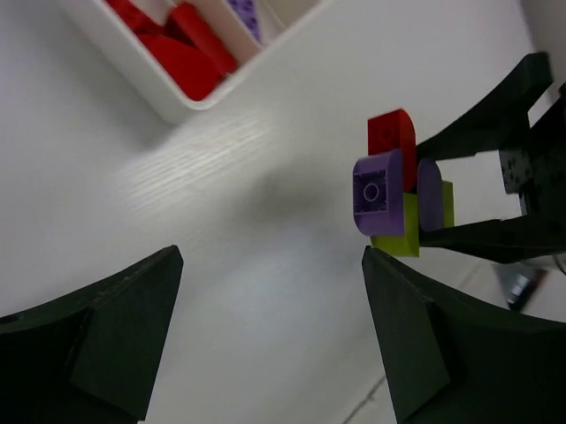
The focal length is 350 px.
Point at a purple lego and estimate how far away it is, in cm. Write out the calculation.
Location: (378, 172)
Edges: (376, 154), (379, 235)
Size in pixels = √((379 − 376)² + (235 − 154)²) = 81 px
Actual size ≈ 5.9 cm
Distance from the camera = focal length × actual size ÷ size in pixels = 350 × 5.9 ÷ 81 = 25.5 cm
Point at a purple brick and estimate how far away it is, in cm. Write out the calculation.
Location: (429, 178)
Edges: (428, 159), (432, 230)
Size in pixels = √((432 − 428)² + (230 − 159)²) = 71 px
Actual size ≈ 5.7 cm
Distance from the camera = focal length × actual size ÷ size in pixels = 350 × 5.7 ÷ 71 = 28.1 cm
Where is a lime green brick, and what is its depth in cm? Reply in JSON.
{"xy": [395, 245], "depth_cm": 25.7}
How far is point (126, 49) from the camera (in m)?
0.222
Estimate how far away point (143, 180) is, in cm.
29.0
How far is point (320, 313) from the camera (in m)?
0.373
